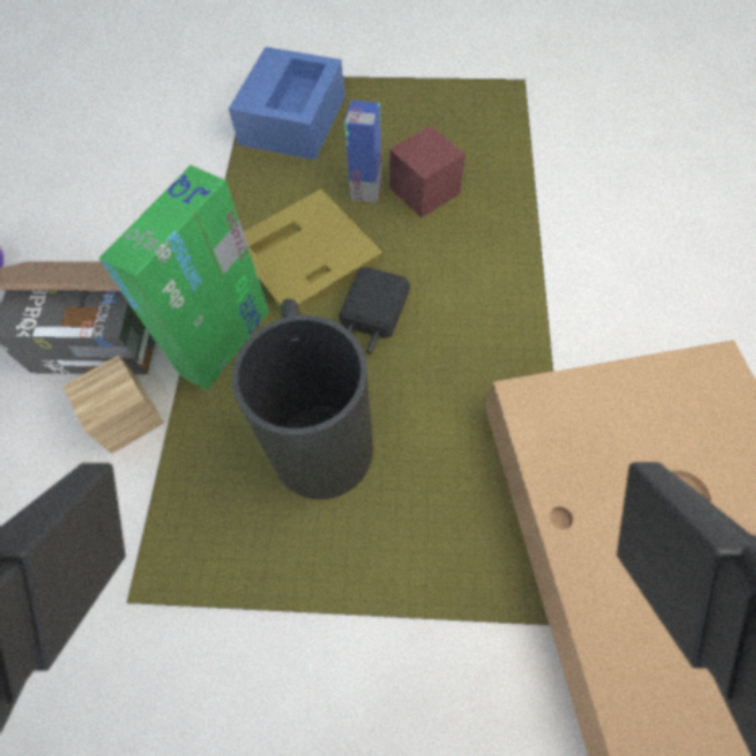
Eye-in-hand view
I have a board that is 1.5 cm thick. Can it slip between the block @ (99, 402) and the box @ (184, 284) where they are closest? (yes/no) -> yes
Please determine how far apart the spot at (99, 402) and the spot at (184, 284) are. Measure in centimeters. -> 9.9 cm
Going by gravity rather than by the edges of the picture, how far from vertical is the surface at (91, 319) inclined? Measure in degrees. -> 90°
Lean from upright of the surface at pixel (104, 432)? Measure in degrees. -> 0°
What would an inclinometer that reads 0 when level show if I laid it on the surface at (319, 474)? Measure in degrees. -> 90°
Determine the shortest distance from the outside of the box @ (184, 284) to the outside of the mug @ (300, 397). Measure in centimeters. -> 4.4 cm
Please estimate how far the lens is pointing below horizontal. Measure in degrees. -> 63°
